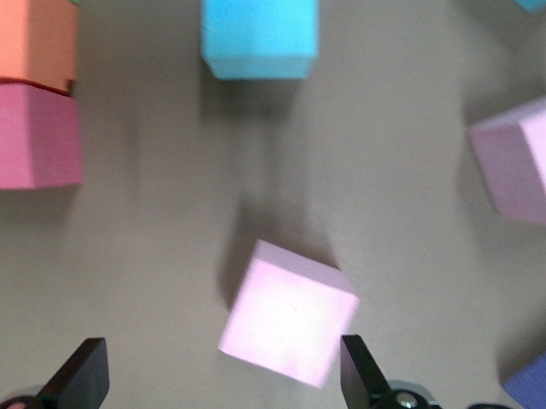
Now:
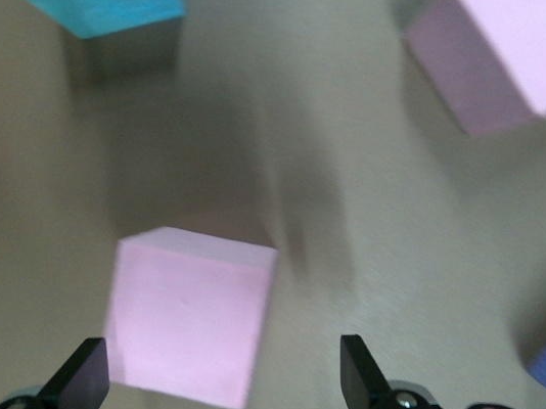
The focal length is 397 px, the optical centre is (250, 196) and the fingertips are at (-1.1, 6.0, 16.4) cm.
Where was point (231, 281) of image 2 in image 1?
[330, 300]
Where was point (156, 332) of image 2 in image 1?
[270, 327]
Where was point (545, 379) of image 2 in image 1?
[515, 394]
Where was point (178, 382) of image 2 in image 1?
[278, 363]
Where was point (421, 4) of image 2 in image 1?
[490, 119]
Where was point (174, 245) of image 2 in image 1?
[294, 268]
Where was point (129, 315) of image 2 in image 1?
[252, 311]
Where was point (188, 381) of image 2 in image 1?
[286, 363]
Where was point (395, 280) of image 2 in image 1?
[418, 307]
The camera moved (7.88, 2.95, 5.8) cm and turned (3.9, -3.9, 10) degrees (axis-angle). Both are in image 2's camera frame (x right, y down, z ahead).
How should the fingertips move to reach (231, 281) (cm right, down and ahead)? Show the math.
In image 1: (330, 300)
Lens distortion: small
Without the rotation = (330, 300) rotated by (-3.9, 3.9, -10) degrees = (380, 313)
Parallax in x = 380 − 231 = 149 px
Pixels from centre = 380 − 250 = 130 px
Depth = (focal length × move right − pixels from centre × move ahead) / parallax = (397 × 7.88 − 130 × 5.8) / 149 = (3128.36 − 754) / 149 = 2374.36 / 149 = 15.9 cm
Right of the camera = (x − centre x) × depth / focal length = (231 − 250) × 15.9 / 397 = -0.8 cm
Down from the camera = (y − centre y) × depth / focal length = (281 − 196) × 15.9 / 397 = 3.4 cm
Offset = (right, down, depth) − fingertips = (-0.8, 3.4, 15.9) − (-1.1, 6.0, 16.4) = (0.3, -2.6, -0.5) cm
Would closing now pinch that exact spot? no
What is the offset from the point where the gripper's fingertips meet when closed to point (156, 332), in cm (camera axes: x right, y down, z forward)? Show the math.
In image 1: (270, 327)
Lens distortion: small
Without the rotation = (270, 327) rotated by (-3.9, 3.9, -10) degrees = (324, 351)
Parallax in x = 324 − 156 = 168 px
Pixels from centre = 324 − 250 = 74 px
Depth = (focal length × move right − pixels from centre × move ahead) / parallax = (397 × 7.88 − 74 × 5.8) / 168 = (3128.36 − 429.2) / 168 = 2699.16 / 168 = 16.1 cm
Right of the camera = (x − centre x) × depth / focal length = (156 − 250) × 16.1 / 397 = -3.8 cm
Down from the camera = (y − centre y) × depth / focal length = (332 − 196) × 16.1 / 397 = 5.5 cm
Offset = (right, down, depth) − fingertips = (-3.8, 5.5, 16.1) − (-1.1, 6.0, 16.4) = (-2.7, -0.5, -0.3) cm
Would closing now pinch that exact spot? maybe
